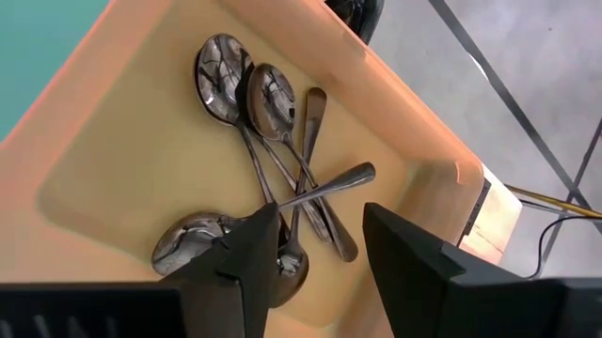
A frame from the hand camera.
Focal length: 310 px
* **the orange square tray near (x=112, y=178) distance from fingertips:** 146 mm
